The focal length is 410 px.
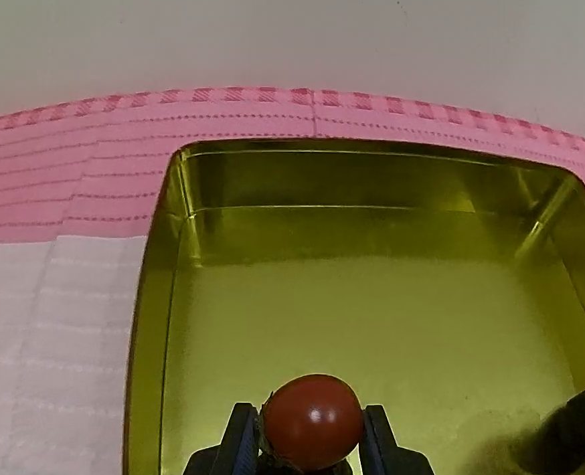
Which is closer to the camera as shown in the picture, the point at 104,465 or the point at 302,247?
the point at 104,465

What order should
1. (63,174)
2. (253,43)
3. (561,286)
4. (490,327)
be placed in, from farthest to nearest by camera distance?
(253,43) > (63,174) > (561,286) > (490,327)

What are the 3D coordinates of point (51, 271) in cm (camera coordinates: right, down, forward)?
(-13.4, 1.4, 20.2)

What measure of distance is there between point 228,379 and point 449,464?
0.340 feet

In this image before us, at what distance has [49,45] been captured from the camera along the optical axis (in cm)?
27.6

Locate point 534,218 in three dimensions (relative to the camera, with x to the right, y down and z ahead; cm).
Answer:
(16.0, -1.9, 24.2)

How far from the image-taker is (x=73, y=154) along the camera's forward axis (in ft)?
0.882

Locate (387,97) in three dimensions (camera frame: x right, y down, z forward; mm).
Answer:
(77, -119, 325)

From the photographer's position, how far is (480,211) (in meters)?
0.244

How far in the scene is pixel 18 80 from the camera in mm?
293

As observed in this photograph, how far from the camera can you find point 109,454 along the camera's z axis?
0.142m

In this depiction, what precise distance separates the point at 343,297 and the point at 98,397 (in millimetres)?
127

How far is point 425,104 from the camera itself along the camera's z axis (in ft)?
1.065

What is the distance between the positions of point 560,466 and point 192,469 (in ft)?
0.567

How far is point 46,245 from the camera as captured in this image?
0.703ft

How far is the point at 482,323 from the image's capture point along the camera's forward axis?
19.5 cm

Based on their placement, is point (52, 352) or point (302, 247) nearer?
point (52, 352)

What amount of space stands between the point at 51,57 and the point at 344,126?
0.252 m

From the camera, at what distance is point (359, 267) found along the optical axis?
0.213m

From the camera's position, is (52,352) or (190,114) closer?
(52,352)

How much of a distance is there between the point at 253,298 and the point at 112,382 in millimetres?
78

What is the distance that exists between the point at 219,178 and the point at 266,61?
146 mm

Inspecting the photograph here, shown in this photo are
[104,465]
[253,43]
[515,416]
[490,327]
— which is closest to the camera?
[104,465]
